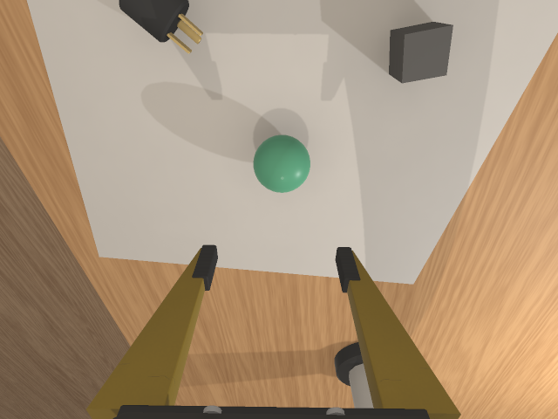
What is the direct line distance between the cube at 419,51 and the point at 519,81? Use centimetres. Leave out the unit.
9.4

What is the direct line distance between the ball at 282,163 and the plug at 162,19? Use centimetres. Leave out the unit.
10.7

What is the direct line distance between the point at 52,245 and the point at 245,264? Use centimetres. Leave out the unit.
116.7

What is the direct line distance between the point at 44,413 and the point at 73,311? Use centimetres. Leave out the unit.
121.2

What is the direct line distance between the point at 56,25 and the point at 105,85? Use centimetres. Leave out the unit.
4.1

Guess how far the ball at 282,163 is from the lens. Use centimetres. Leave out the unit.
20.7

